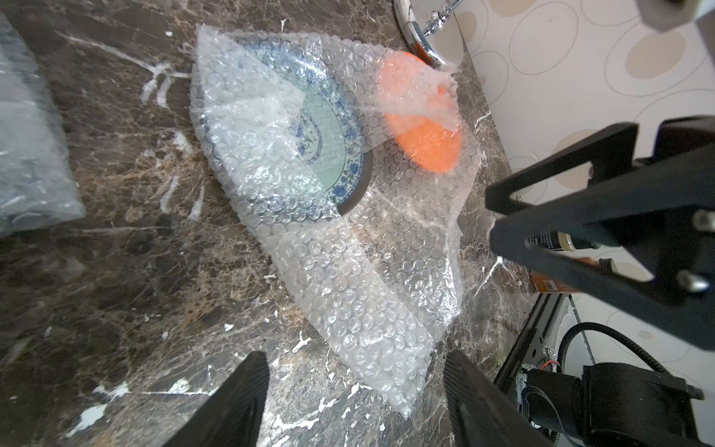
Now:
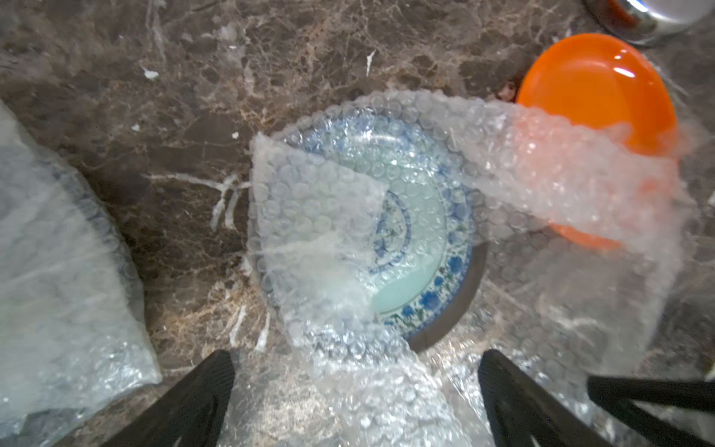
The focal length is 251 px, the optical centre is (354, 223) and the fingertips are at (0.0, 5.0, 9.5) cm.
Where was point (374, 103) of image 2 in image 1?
[291, 38]
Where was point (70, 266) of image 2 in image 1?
out of view
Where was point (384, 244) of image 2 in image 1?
[303, 146]
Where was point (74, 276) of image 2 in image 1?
out of view
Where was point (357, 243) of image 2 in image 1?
[288, 122]
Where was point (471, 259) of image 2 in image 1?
[363, 163]
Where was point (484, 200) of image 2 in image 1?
[367, 122]
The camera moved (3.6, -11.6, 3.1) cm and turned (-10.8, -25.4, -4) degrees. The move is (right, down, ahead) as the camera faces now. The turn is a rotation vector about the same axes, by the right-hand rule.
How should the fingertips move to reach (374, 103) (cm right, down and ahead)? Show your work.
Match in image 1: (291, 38)
Lens distortion: small, but non-square pixels can throw off triangulation
Estimated depth ≈ 14.5 cm
Right of the camera ≈ 1.2 cm
Down from the camera ≈ -6.5 cm
From the fingertips = (right, down, depth) - fingertips = (1.2, -6.5, 14.5) - (0.0, 5.0, 9.5) = (1.2, -11.5, 5.0) cm
Is that point where the fingertips would close? no
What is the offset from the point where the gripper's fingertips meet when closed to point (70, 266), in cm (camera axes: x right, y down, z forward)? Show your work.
Match in image 1: out of view, so can't triangulate
Estimated depth ≈ 11.9 cm
Right of the camera = (x - centre x) * depth / focal length = (70 - 354) * 11.9 / 251 = -13.5 cm
Down from the camera = (y - centre y) * depth / focal length = (266 - 223) * 11.9 / 251 = 2.0 cm
From the fingertips = (right, down, depth) - fingertips = (-13.5, 2.0, 11.9) - (0.0, 5.0, 9.5) = (-13.5, -3.0, 2.4) cm
Is that point where the fingertips would close? no
